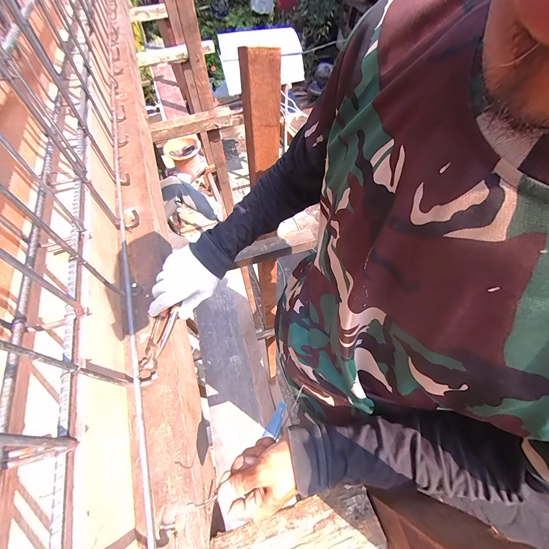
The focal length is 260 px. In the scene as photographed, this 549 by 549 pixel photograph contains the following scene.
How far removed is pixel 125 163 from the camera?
70.9cm

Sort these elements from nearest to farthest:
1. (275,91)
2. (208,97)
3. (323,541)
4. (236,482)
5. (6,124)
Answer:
(236,482)
(323,541)
(275,91)
(6,124)
(208,97)

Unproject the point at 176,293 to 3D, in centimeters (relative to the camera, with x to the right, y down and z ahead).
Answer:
(-16.6, 3.2, 44.2)

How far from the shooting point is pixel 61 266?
42.4 centimetres

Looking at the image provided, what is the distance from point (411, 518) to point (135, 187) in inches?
30.91

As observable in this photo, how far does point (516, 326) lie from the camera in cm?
14.2

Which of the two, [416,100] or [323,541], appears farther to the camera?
[323,541]

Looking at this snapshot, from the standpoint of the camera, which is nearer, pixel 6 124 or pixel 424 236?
pixel 424 236

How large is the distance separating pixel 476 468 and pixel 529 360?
8.21 inches

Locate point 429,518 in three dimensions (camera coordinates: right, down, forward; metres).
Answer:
(0.151, 0.237, 0.255)

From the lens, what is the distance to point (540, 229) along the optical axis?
122 millimetres

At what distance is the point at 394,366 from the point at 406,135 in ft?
0.66

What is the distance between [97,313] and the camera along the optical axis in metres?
0.41

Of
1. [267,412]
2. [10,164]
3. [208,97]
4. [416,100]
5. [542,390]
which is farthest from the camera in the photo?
[267,412]

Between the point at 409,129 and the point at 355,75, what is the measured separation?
0.09m

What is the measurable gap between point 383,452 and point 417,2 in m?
0.41

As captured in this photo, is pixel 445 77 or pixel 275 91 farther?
pixel 275 91

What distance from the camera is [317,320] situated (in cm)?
37.4

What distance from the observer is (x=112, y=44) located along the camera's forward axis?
3.453 ft

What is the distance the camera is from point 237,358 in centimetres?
127.5

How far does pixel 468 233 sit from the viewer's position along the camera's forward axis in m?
0.14

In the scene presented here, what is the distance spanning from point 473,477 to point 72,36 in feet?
4.59

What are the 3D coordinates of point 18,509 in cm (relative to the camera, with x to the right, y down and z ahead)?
(-26.2, 24.1, 26.9)
